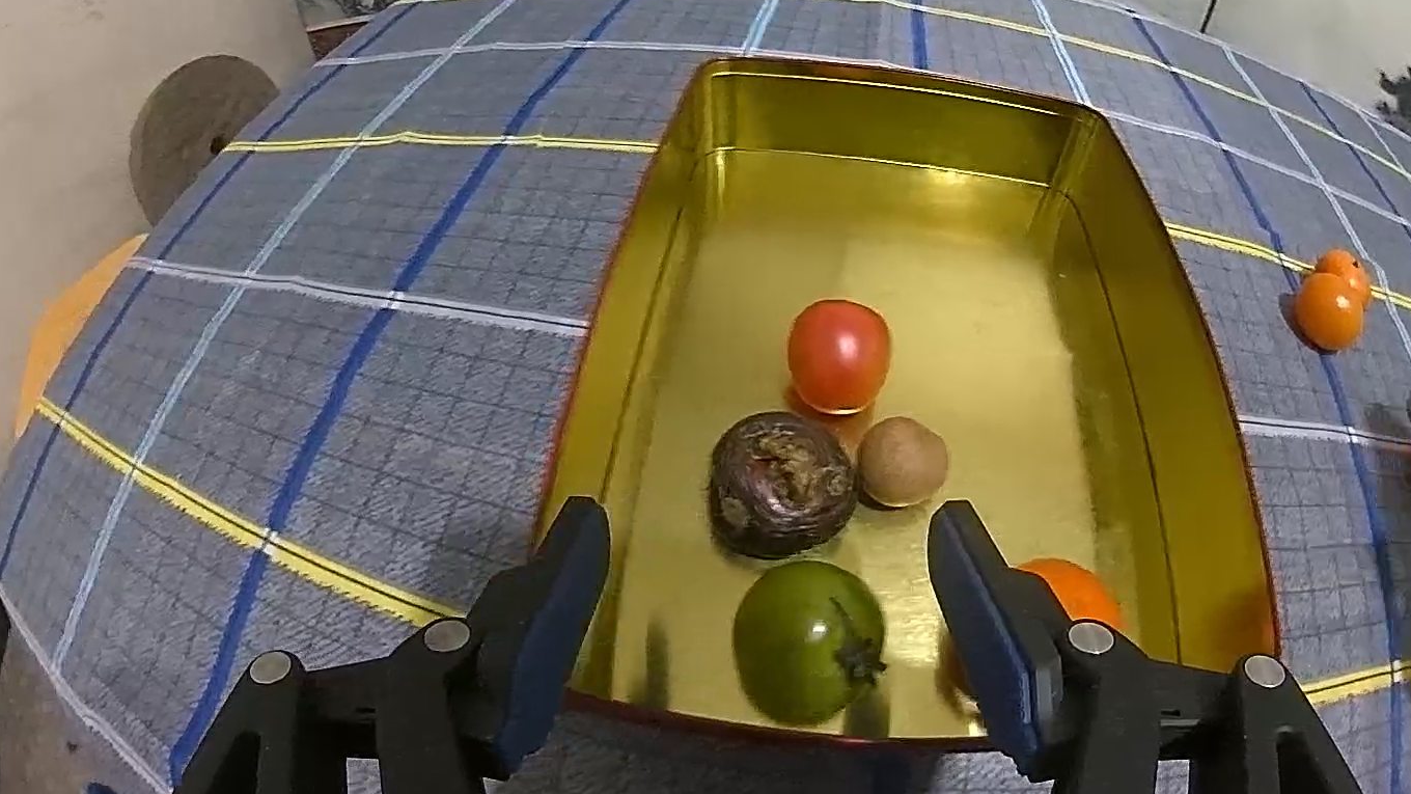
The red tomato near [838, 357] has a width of 30 mm.
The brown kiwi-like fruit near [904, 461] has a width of 25 mm.
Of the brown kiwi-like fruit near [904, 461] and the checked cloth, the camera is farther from the checked cloth.
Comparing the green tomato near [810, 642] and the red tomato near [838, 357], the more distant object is the red tomato.
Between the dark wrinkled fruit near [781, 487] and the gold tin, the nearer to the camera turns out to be the dark wrinkled fruit.
